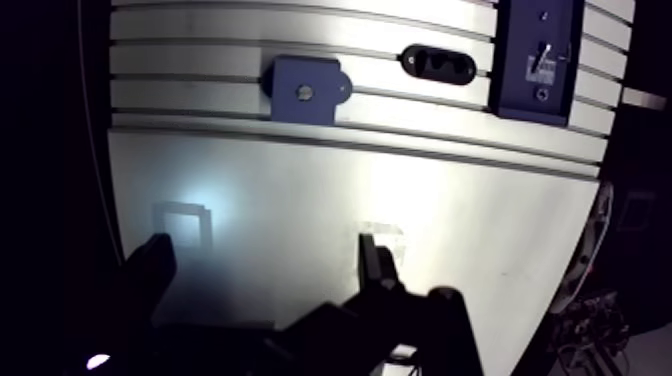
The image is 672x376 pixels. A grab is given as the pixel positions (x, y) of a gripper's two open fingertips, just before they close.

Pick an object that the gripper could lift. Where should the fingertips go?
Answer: [[269, 84], [343, 92]]

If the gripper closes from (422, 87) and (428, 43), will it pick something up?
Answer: Yes

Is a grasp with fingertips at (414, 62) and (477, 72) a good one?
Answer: Yes

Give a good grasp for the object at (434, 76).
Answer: [[444, 42], [444, 95]]

